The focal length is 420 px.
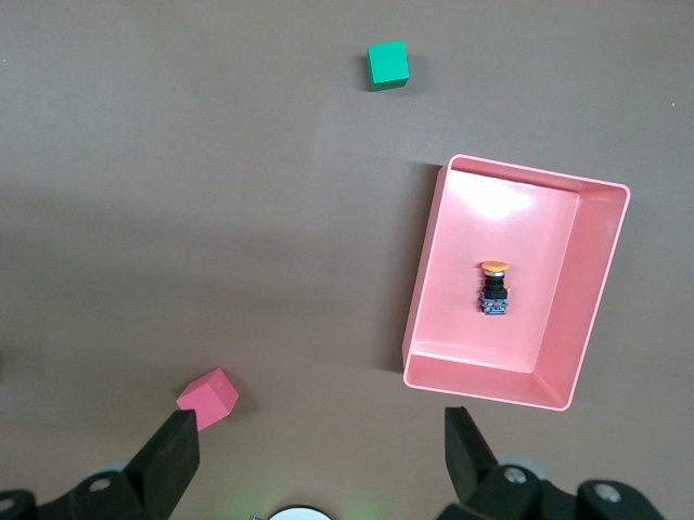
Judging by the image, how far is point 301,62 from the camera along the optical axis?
607 mm

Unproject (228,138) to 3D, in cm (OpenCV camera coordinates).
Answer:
(-18.2, -18.5, 62.6)

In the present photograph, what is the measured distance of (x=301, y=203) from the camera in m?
0.642

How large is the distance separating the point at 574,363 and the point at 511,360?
0.101 metres

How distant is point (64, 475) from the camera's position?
2.378ft

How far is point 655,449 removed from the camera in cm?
70.7

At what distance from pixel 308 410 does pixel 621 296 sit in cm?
54.0

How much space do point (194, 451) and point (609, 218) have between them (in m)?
0.613

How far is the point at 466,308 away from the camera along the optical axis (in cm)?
66.9

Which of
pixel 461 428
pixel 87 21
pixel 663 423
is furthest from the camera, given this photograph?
pixel 663 423

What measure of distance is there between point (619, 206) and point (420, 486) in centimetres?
55.0

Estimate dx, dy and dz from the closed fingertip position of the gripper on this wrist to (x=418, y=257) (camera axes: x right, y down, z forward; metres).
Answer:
(0.117, -0.067, 0.493)

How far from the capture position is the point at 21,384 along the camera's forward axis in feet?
2.279

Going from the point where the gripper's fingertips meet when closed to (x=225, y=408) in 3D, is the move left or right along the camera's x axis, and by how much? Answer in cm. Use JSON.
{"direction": "left", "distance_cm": 17.8}

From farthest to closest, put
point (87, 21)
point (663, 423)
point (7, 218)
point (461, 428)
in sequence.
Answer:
point (663, 423) → point (7, 218) → point (87, 21) → point (461, 428)

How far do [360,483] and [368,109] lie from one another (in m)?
0.619

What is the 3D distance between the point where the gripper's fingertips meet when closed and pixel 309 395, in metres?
0.559

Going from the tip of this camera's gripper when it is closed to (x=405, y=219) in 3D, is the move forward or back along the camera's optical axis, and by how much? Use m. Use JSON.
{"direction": "forward", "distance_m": 0.482}

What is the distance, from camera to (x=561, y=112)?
616mm

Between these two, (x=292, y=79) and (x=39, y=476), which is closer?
(x=292, y=79)

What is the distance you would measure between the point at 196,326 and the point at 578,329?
0.584 metres

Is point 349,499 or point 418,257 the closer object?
point 418,257

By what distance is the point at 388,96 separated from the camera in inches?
24.21

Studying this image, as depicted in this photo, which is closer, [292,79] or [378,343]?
[292,79]

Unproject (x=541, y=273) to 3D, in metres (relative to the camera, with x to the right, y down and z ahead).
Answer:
(0.302, 0.019, 0.659)

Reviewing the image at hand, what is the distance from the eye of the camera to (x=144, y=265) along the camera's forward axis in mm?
659

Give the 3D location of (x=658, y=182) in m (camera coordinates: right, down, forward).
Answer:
(0.470, -0.121, 0.632)
